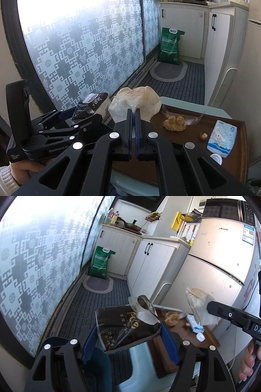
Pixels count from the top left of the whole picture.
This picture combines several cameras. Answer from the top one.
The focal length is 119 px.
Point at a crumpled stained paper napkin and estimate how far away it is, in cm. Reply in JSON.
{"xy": [135, 101], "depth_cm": 12.6}
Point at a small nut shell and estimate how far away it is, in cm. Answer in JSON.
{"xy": [203, 135], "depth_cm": 19.3}
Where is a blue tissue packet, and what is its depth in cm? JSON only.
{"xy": [222, 138], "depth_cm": 16.8}
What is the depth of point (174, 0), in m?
1.121
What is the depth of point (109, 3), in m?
0.552
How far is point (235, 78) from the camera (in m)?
0.404
